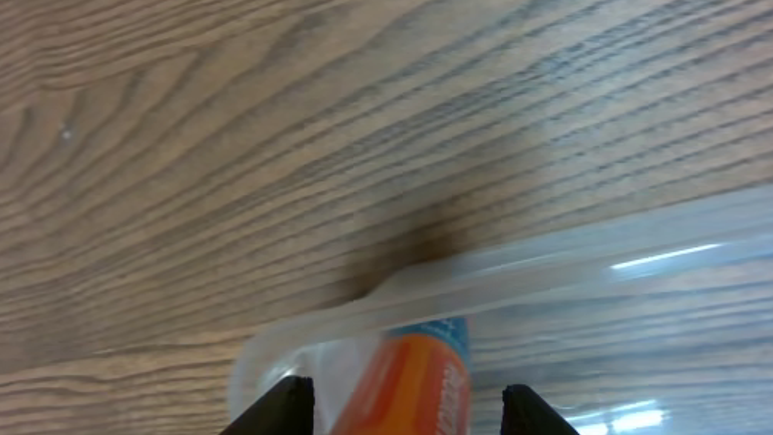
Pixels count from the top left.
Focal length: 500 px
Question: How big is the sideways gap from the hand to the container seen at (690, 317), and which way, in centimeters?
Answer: right: 10.5

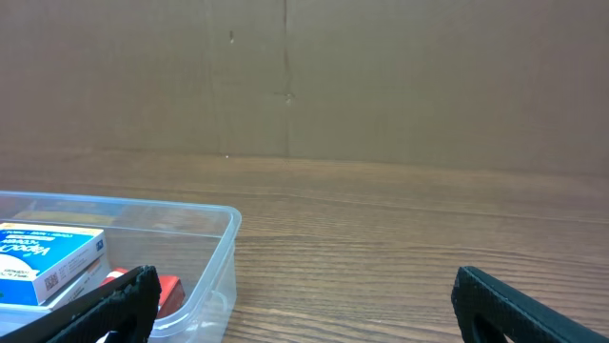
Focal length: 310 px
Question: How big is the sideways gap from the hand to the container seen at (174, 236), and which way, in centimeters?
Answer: left: 12.9

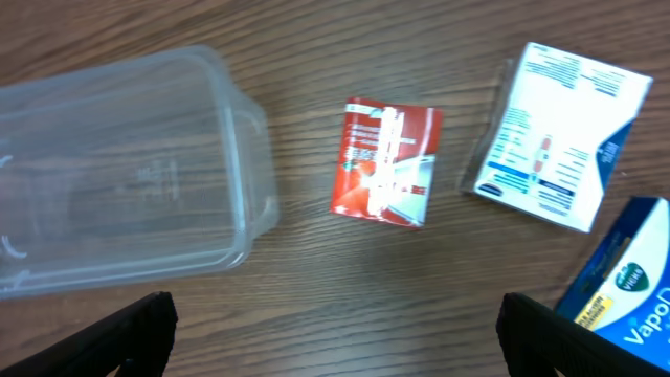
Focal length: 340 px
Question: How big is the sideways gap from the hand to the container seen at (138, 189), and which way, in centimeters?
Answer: left: 18.1

